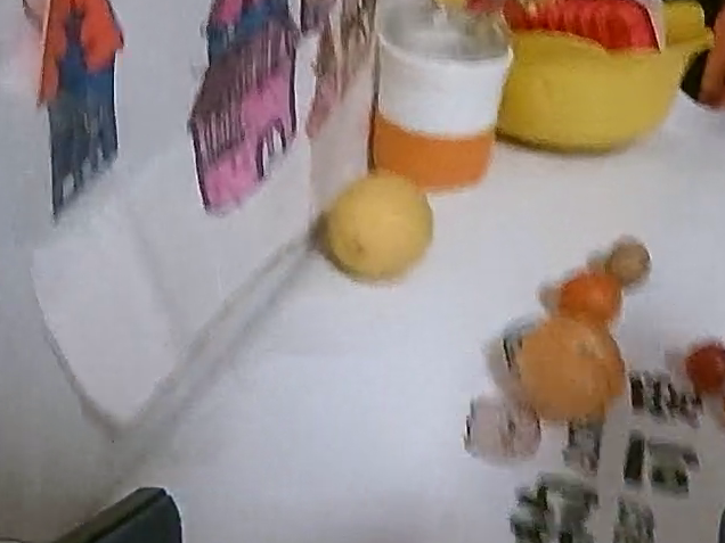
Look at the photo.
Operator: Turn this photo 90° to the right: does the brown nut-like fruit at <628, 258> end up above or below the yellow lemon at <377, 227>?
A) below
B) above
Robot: A
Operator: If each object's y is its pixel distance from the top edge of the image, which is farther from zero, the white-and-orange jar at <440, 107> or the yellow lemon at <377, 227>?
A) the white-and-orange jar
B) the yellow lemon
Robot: B
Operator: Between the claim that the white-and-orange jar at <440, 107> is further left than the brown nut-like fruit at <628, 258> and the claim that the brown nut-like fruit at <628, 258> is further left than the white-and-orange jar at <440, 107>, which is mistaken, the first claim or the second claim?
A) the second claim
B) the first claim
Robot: A
